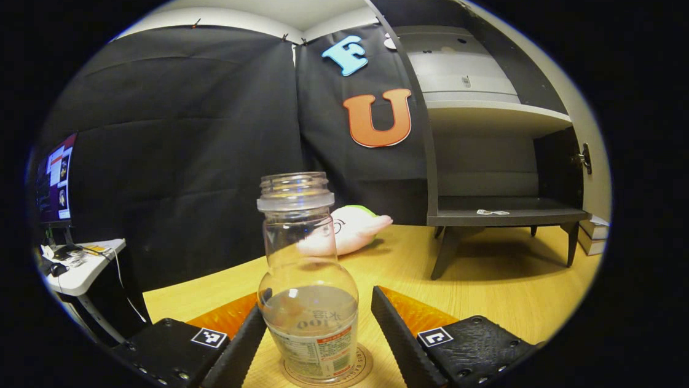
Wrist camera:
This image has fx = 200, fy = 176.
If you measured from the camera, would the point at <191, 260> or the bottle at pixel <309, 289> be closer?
bottle at pixel <309, 289>
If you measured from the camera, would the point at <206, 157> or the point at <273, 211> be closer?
point at <273, 211>
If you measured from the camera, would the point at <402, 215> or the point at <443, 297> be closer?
point at <443, 297>
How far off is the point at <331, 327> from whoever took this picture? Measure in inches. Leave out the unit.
3.2
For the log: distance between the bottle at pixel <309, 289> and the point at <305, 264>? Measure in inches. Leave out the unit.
0.6
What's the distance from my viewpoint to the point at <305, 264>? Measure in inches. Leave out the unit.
3.6
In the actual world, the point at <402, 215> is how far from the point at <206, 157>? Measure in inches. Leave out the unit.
30.2
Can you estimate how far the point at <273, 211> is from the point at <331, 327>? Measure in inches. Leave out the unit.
3.0
